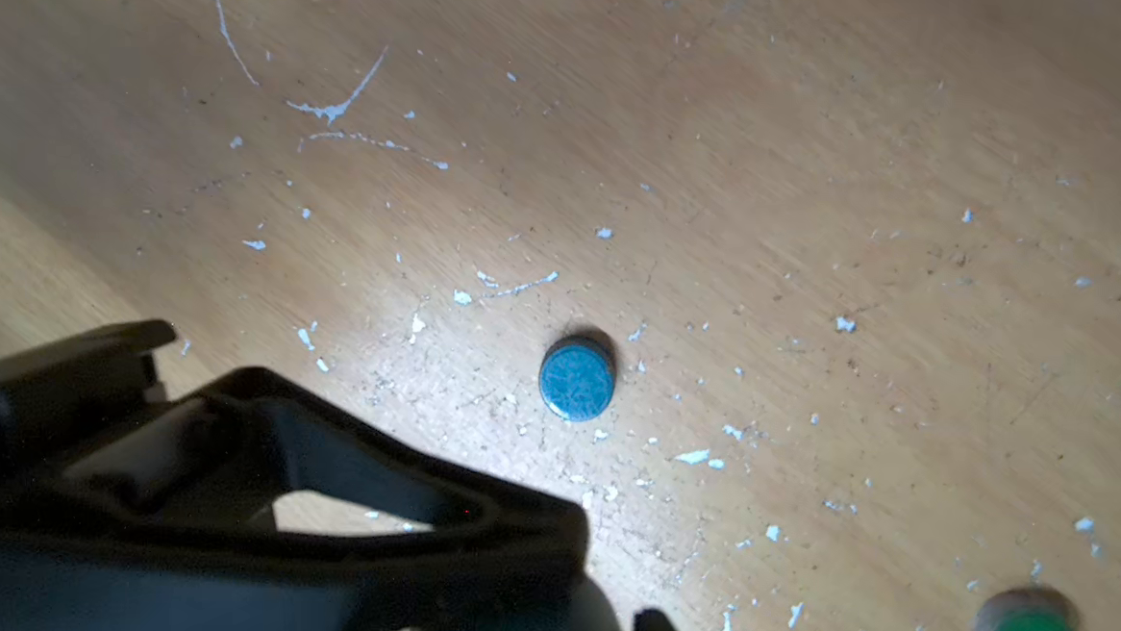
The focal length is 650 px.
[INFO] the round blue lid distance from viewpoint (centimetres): 28
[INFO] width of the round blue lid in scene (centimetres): 3
